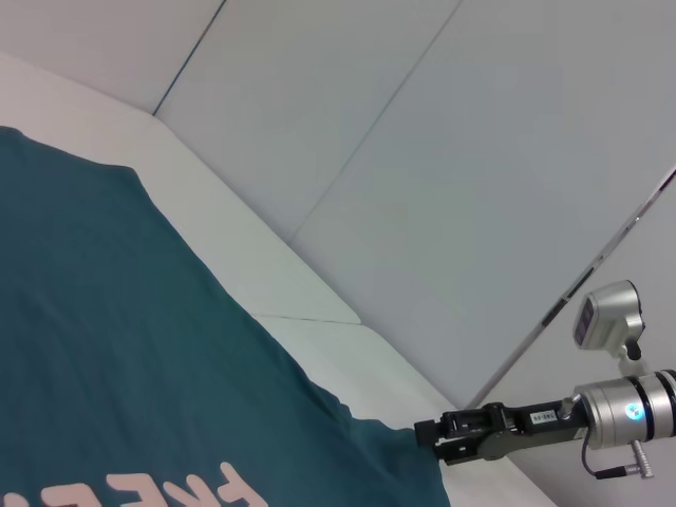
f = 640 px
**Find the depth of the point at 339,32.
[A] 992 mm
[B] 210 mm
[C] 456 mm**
A

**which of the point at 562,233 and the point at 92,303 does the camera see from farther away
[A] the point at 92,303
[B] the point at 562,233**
B

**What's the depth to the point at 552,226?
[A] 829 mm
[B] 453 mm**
A

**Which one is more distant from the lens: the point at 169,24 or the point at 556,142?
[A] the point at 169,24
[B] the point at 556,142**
A

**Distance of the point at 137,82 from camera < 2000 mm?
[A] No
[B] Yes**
B

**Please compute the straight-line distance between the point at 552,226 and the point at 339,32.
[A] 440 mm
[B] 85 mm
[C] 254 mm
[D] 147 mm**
A

